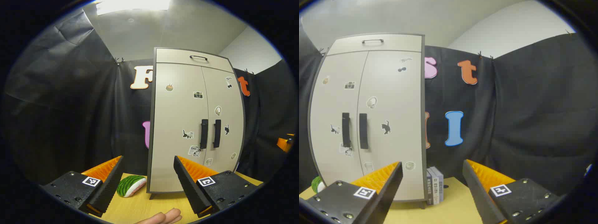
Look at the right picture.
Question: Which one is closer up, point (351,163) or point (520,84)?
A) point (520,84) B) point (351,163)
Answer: B)

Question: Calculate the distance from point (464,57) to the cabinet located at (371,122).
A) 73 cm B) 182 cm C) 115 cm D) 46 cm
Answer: C)

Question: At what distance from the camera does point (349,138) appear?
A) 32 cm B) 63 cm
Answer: A)

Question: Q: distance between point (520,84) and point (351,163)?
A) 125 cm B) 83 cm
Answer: A)

